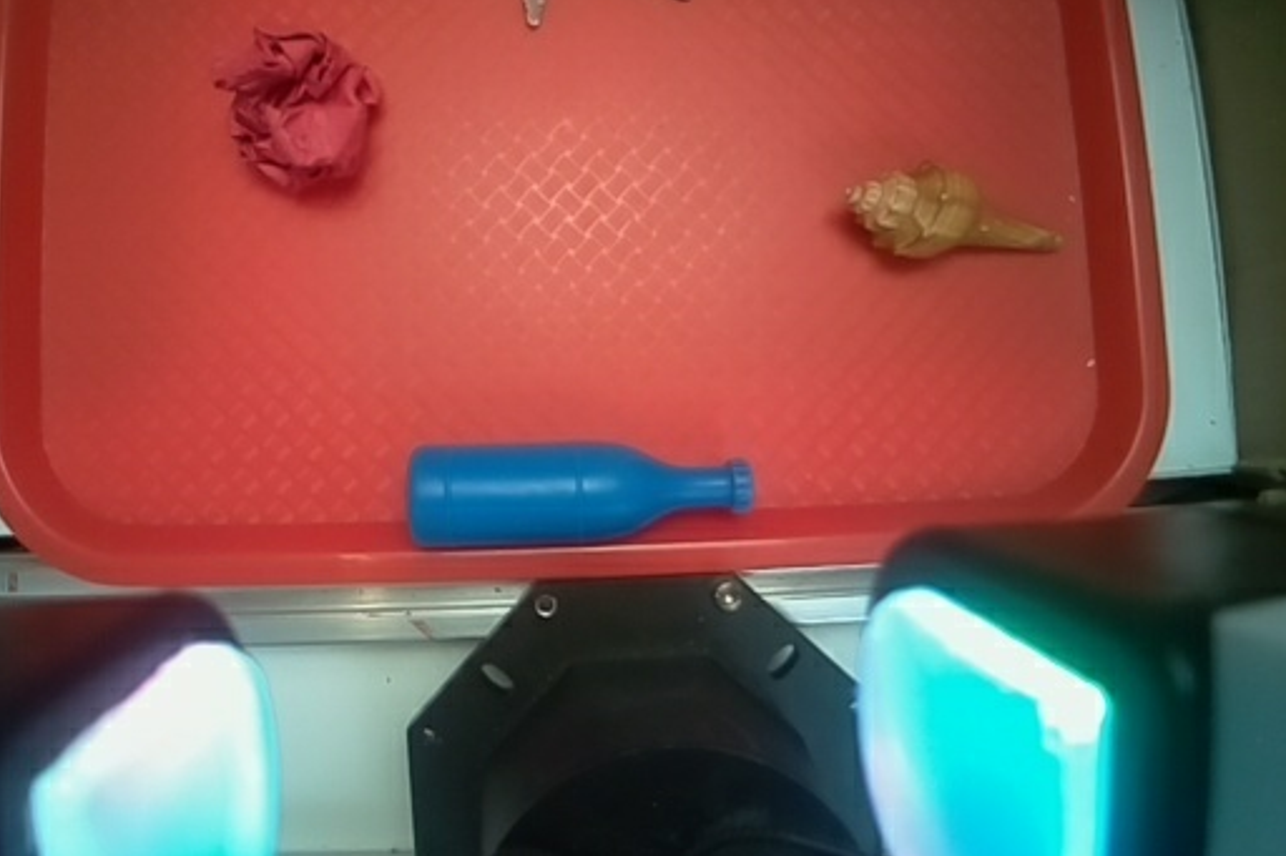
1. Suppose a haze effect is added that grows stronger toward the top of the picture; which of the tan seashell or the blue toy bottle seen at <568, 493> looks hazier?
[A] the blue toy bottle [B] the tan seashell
[B] the tan seashell
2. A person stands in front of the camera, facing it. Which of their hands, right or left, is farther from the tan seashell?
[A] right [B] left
[A] right
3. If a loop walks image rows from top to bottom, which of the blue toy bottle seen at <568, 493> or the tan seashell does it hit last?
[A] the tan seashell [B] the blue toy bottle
[B] the blue toy bottle
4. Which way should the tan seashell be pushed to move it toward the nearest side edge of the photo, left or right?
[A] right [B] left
[A] right
